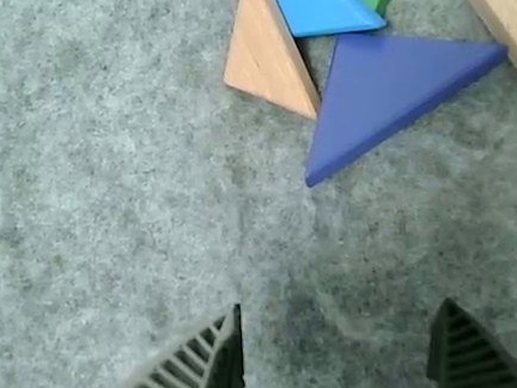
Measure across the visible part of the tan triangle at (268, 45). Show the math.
Physical span: about 1.9 cm
Opposite edges: (227, 63), (291, 35)
Apparent span = sqrt((291 - 227)^2 + (63 - 35)^2) = 70 px
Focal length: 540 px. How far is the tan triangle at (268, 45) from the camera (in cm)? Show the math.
Distance from the camera = focal length * physical span / apparent span = 540 * 1.9 / 70 = 14.7 cm
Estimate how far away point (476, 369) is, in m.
0.096
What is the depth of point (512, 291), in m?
0.125
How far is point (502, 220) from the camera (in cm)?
12.9
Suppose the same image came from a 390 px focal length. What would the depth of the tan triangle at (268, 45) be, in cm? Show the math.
Distance from the camera = focal length * physical span / apparent span = 390 * 1.9 / 70 = 10.6 cm
